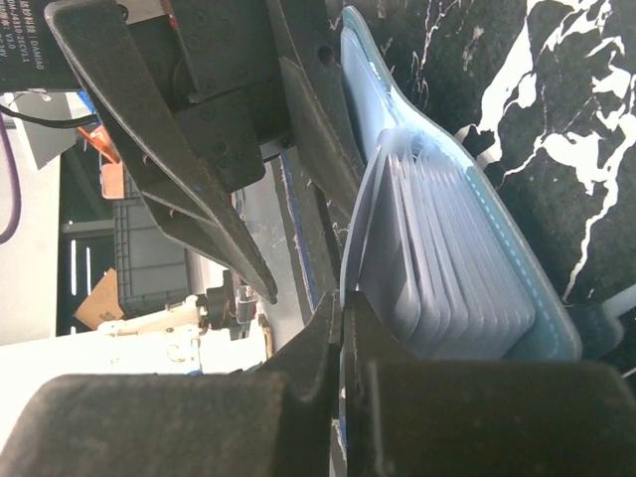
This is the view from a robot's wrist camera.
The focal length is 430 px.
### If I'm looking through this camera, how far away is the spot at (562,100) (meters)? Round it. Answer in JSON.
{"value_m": 0.10}

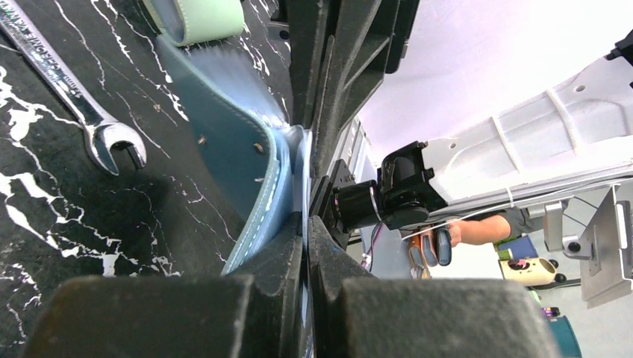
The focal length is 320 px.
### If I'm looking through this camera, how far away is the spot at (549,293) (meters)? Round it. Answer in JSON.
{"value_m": 2.54}

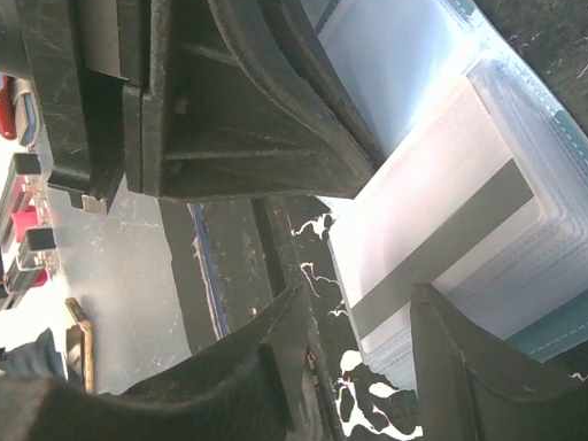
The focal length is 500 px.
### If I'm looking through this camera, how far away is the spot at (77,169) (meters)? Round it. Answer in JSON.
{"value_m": 0.15}

